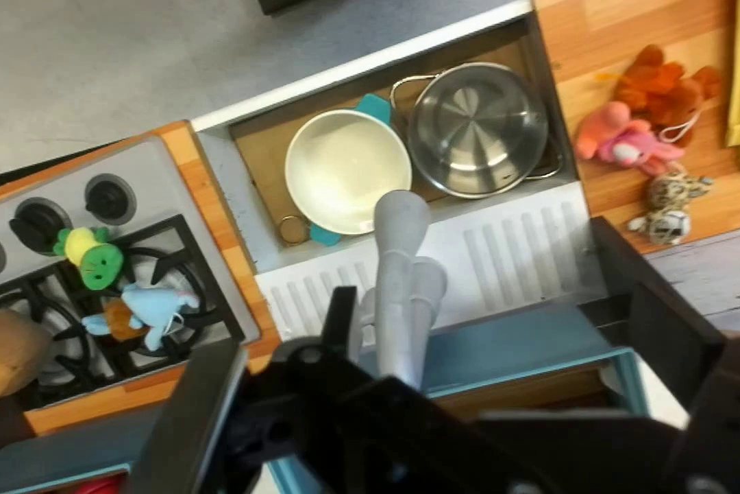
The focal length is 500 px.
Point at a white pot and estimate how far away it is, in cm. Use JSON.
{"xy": [346, 171], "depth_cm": 55.2}
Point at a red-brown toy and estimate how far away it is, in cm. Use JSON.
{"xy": [668, 94], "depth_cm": 38.9}
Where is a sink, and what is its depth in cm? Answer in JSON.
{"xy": [367, 68], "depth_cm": 45.5}
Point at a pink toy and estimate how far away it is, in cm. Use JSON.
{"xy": [634, 138], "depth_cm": 39.4}
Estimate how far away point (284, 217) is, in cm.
57.5
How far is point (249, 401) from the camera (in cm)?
10.7
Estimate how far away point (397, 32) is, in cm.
96.6
